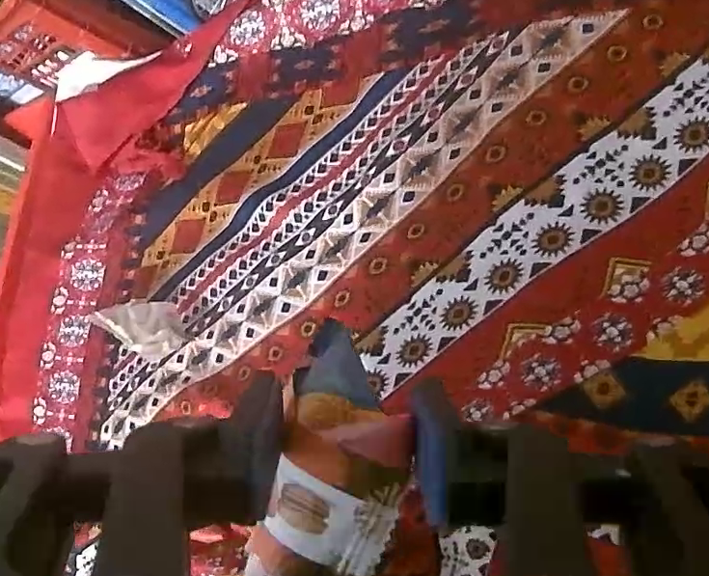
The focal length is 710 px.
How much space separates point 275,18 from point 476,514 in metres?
0.367

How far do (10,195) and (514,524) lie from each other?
0.644 meters

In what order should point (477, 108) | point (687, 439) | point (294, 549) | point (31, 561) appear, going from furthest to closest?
point (477, 108)
point (687, 439)
point (294, 549)
point (31, 561)

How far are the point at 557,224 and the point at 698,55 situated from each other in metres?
0.087

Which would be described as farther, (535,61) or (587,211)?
(535,61)

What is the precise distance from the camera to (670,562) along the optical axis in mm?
66

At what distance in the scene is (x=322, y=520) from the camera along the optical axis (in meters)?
0.142

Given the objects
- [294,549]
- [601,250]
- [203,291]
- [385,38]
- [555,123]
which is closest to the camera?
[294,549]

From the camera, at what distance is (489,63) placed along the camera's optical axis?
30.8 cm

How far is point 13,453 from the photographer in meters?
0.083

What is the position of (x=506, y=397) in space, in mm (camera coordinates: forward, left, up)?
(262, -56, -41)

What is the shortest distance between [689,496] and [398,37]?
31.4 cm

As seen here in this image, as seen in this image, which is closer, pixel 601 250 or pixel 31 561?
pixel 31 561

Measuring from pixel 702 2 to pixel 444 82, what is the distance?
12.6 centimetres

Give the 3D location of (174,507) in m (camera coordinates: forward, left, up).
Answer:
(0.076, 0.020, -0.025)

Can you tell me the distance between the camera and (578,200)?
0.265 meters

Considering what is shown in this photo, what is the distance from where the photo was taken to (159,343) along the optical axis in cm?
39.1

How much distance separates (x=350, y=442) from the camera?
139 millimetres

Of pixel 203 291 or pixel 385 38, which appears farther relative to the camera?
pixel 203 291

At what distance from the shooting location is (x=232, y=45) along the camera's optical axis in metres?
0.426

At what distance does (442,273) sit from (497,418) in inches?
2.66

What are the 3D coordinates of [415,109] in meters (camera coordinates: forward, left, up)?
(0.331, -0.029, 0.084)

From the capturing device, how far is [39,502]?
0.076 metres
